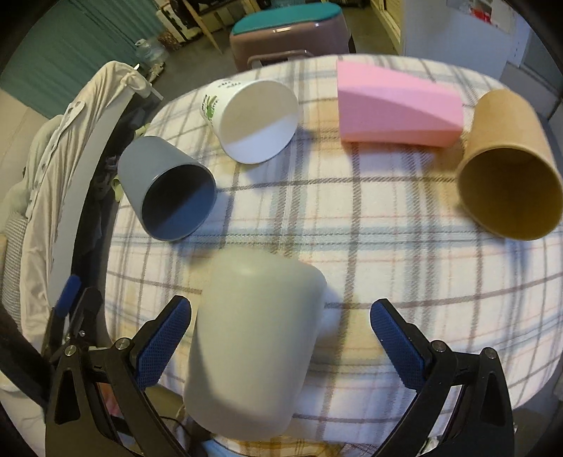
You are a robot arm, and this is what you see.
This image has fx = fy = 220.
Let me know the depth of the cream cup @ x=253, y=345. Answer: 3.3 in
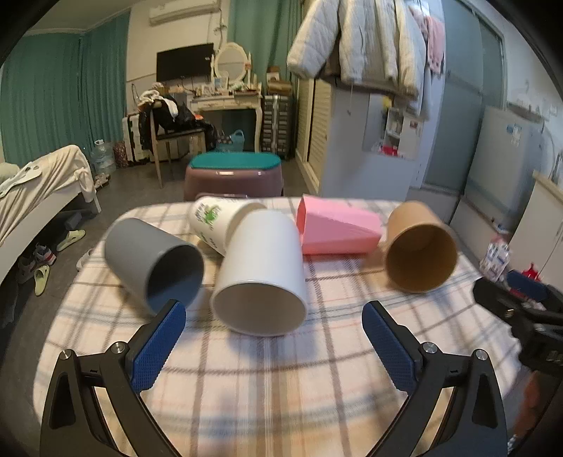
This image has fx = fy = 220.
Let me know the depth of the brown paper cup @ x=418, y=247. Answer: 9.7 in
